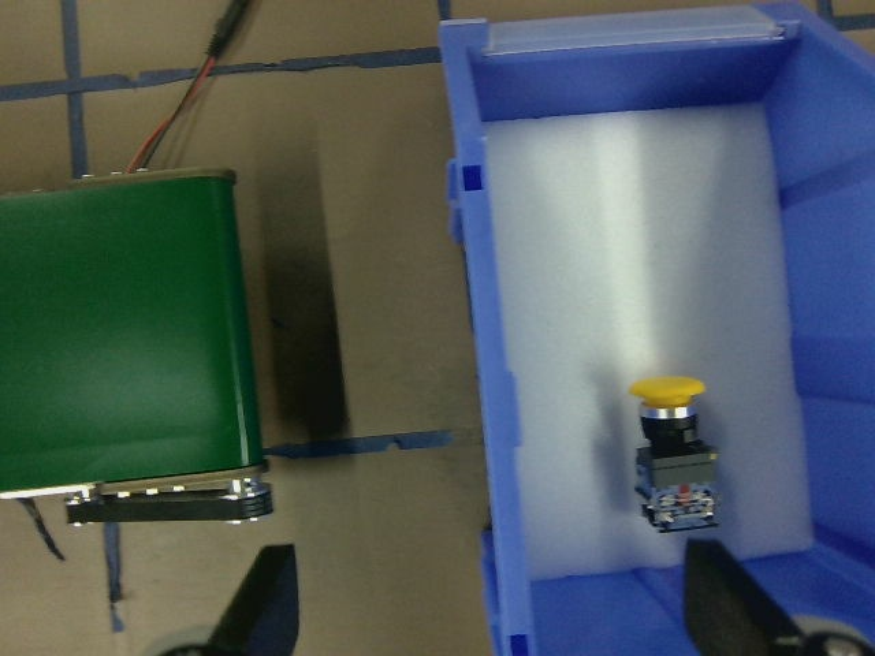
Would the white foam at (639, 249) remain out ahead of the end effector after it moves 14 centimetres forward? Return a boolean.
True
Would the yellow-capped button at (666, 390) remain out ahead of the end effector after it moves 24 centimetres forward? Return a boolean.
False
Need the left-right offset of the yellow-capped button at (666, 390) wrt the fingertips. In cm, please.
10.5 to the right
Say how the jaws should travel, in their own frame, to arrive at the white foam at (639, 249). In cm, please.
10.1 to the right / 8.0 up / 21.4 forward
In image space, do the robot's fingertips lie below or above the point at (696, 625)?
Above
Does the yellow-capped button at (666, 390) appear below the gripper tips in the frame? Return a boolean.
False
